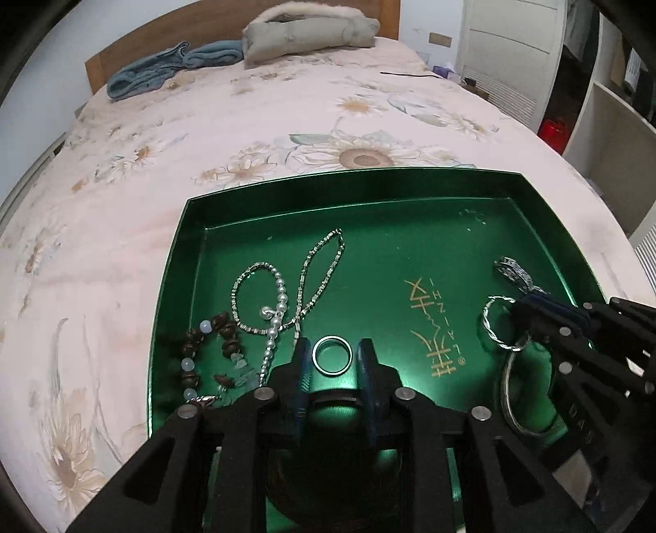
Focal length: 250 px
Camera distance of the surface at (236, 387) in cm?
12
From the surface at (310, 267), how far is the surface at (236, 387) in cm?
8
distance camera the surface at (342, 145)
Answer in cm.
25
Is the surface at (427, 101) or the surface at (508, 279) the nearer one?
surface at (508, 279)
